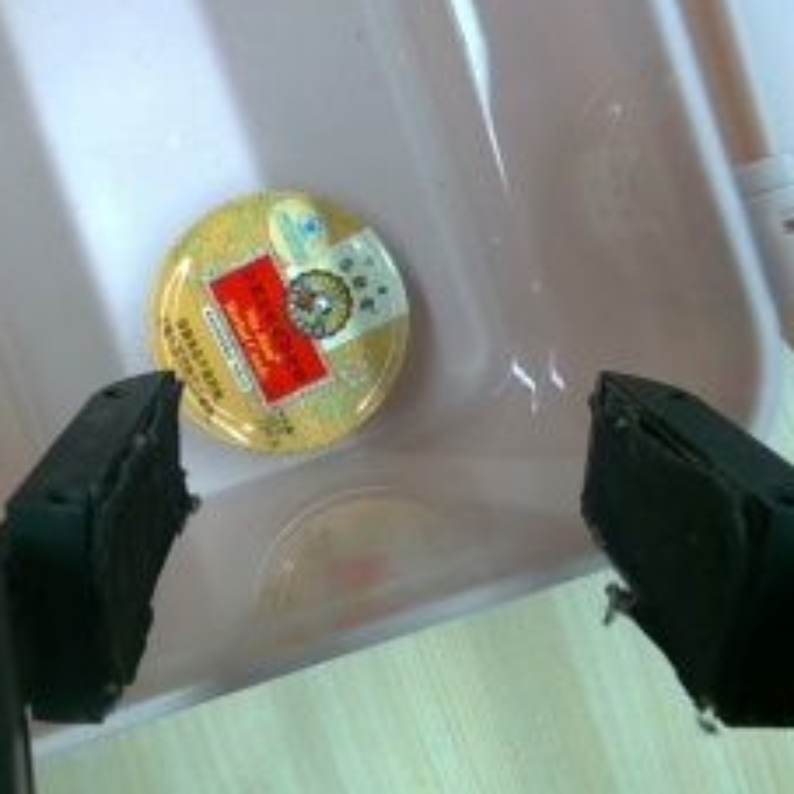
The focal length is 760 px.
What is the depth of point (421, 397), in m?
0.226
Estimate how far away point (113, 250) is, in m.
0.224
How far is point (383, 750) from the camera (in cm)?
23.6
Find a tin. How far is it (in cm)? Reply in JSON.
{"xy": [281, 320], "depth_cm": 20.0}
